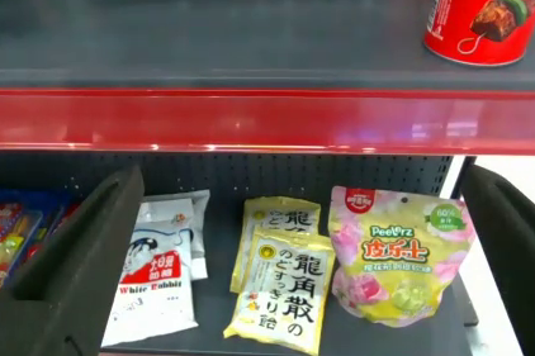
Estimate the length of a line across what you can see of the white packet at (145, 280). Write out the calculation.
Physical span ~ 17.5 cm
Edges: (141, 224), (149, 336)
Span in the image = sqrt((149 - 141)**2 + (336 - 224)**2) = 112 px
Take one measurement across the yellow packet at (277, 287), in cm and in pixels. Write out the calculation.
Physical span ~ 12.1 cm
Edges: (246, 281), (327, 298)
Span in the image = sqrt((327 - 246)**2 + (298 - 281)**2) = 83 px
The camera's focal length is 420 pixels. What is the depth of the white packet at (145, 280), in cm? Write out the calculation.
Distance = focal length * physical span / span in the image = 420 * 17.5 / 112 = 65.6 cm
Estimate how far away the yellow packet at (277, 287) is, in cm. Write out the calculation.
Distance = focal length * physical span / span in the image = 420 * 12.1 / 83 = 61.2 cm
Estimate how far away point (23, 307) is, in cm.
7.6
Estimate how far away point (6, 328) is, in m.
0.072
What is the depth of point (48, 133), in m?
0.266
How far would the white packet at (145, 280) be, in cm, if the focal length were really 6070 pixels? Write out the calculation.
Distance = focal length * physical span / span in the image = 6070 * 17.5 / 112 = 948.4 cm
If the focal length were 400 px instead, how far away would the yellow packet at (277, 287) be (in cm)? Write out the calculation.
Distance = focal length * physical span / span in the image = 400 * 12.1 / 83 = 58.3 cm
